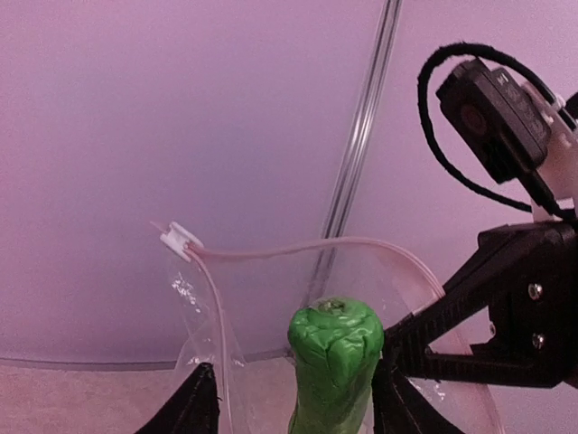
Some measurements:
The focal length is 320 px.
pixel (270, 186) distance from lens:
56 cm.
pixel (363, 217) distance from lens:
63 cm.
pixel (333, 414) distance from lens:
9 cm.
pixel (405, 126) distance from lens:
58 cm.
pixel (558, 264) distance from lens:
9 cm.
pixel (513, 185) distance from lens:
41 cm.
